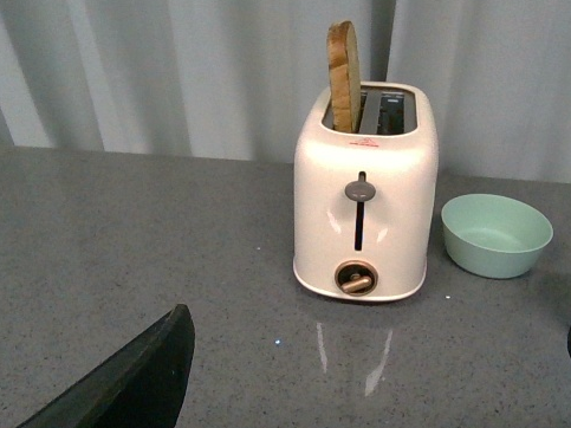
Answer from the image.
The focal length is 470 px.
Q: From the fingertips, how far forward (along the gripper axis) is the toaster? In millimeters, please. Number only.
A: 259
